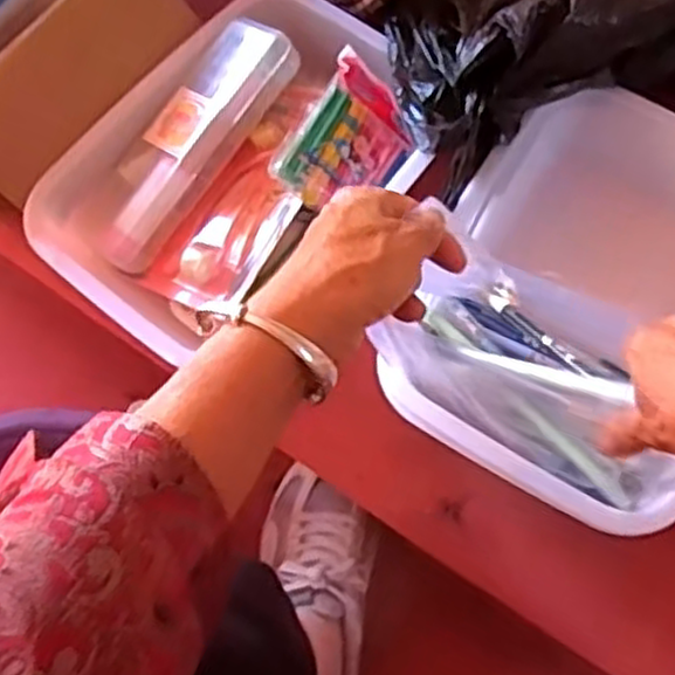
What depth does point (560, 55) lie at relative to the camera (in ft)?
1.738

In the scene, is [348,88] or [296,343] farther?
[348,88]

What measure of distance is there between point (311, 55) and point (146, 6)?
0.437 feet

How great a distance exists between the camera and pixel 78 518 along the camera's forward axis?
0.895 feet

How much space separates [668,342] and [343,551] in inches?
14.32

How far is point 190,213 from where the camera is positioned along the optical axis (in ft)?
2.098

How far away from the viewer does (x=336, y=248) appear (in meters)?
0.345

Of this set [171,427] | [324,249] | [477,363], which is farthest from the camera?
[477,363]

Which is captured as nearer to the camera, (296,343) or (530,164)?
(296,343)

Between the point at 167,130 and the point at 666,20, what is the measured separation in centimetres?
36.5

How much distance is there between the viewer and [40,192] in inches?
24.24

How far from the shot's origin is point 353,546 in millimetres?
690

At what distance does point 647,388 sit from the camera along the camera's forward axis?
0.388 meters

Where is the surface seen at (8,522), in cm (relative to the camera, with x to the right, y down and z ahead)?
(-10.0, 5.5, 27.3)

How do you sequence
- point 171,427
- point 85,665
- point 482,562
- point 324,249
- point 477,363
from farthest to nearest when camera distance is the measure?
point 482,562 → point 477,363 → point 324,249 → point 171,427 → point 85,665

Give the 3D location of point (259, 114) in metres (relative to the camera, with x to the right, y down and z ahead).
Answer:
(-0.060, -0.172, 0.643)

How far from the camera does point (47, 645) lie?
25.4 centimetres

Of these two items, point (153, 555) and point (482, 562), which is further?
point (482, 562)

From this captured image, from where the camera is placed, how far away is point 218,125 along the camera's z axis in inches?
24.60

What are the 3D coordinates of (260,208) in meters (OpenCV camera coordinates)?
(-0.056, -0.096, 0.621)

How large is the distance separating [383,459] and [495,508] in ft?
0.275

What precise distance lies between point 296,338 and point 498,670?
1.592ft

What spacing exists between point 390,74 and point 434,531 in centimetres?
33.6
